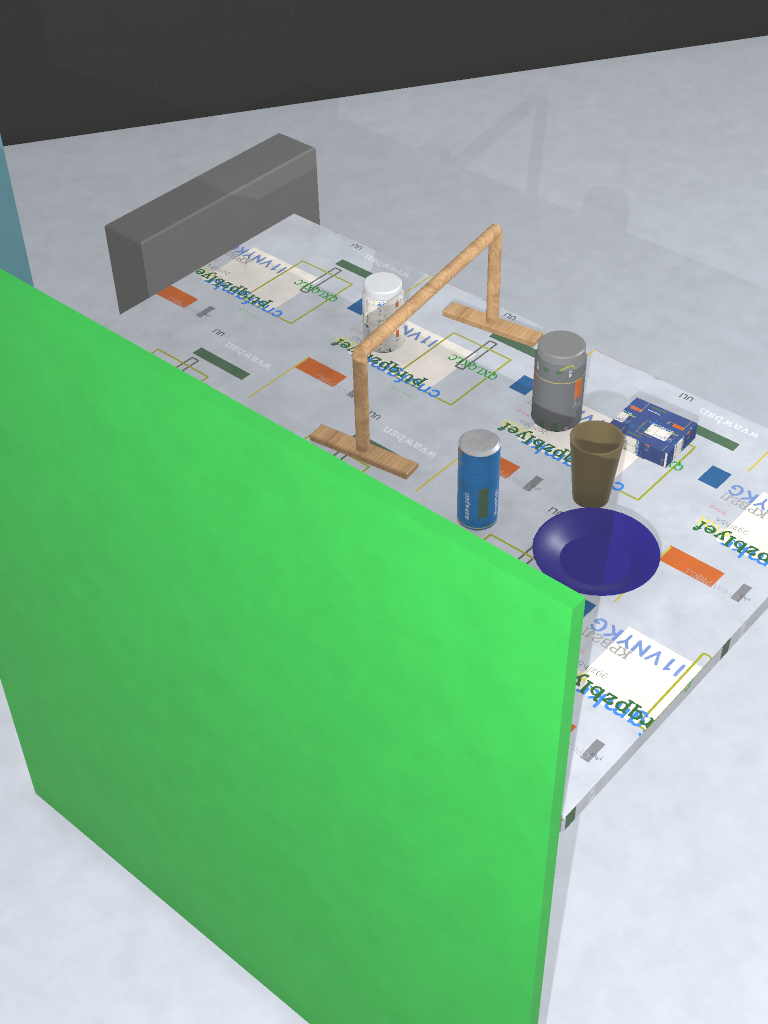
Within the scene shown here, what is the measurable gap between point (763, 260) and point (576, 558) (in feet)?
7.788

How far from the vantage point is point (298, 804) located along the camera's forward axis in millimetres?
1835

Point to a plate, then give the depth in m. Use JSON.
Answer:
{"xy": [596, 551], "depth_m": 1.790}

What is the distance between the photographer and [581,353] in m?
1.893

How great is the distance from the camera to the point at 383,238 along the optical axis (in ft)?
13.141

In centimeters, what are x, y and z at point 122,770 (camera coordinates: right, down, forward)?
(-41.2, 40.7, 222.0)

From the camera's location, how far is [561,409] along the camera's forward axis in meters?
1.940

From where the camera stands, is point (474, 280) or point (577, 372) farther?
point (474, 280)

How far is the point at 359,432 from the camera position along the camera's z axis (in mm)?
1907

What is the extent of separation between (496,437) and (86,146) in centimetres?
307.9

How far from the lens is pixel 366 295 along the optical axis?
2.061 metres

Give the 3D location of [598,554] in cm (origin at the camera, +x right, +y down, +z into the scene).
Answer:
(27.2, 5.4, 178.6)

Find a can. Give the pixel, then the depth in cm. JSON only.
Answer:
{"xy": [478, 479], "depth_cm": 176.3}

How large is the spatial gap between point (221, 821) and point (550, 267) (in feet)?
7.399

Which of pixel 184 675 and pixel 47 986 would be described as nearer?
pixel 184 675

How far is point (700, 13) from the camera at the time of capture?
481.7 centimetres

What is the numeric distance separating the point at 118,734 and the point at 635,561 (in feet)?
2.816

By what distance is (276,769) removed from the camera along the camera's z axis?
71.78 inches

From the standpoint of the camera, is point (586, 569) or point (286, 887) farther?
point (286, 887)
